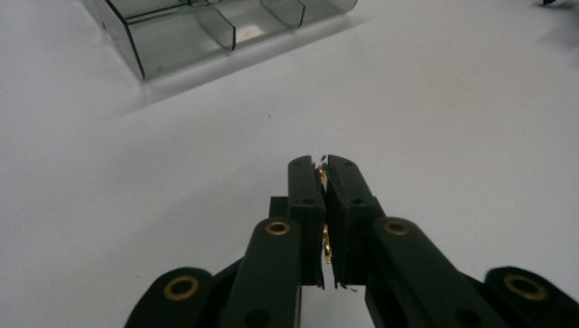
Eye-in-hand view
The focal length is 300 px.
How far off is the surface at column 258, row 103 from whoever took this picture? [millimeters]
189 millimeters, roughly.
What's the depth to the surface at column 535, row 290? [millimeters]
56 millimeters or so.
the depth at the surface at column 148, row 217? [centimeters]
I'd estimate 14.0 centimeters.
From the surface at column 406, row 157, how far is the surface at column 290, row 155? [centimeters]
My estimate is 7.2 centimeters.
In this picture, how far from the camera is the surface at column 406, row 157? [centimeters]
18.1 centimeters from the camera.
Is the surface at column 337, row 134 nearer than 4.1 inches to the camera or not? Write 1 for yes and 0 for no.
0
